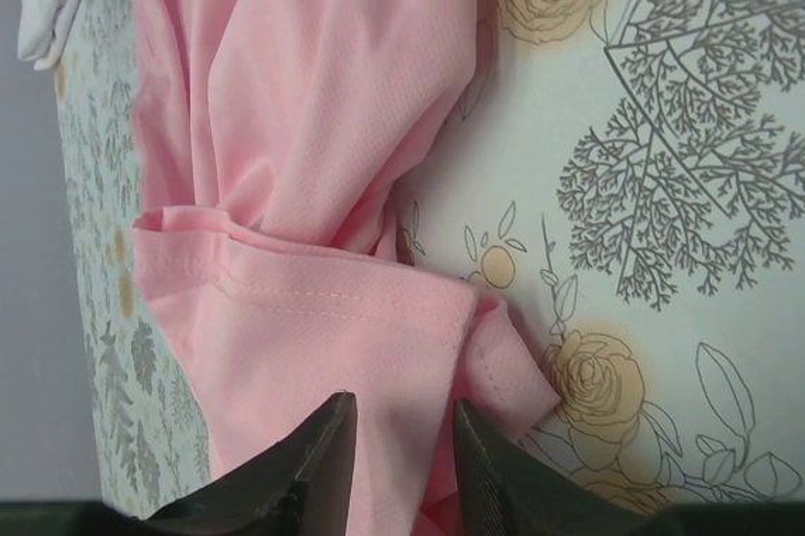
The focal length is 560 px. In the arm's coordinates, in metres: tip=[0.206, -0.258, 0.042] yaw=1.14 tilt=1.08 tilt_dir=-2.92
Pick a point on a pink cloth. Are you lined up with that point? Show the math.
Pink cloth: at (284, 107)
Spot straight below the gripper: (404, 404)
Offset right in the image ~ -0.061 m
Offset up in the image ~ 0.091 m
Image right, in the arm's axes = (cos(yaw), sin(yaw)) = (cos(1.14), sin(1.14)) = (0.418, 0.909)
Image up, in the arm's axes = (-sin(yaw), cos(yaw)) = (-0.909, 0.418)
Move = offset right * image right + offset up * image up = -0.061 * (0.418, 0.909) + 0.091 * (-0.909, 0.418) = (-0.108, -0.017) m
Target = tip + move = (0.206, -0.258) + (-0.108, -0.017) = (0.098, -0.275) m
Length of the move = sqrt((-0.108)**2 + (-0.017)**2) = 0.109 m
Lined up (within 0.02 m)? 0.109 >= 0.02, so no
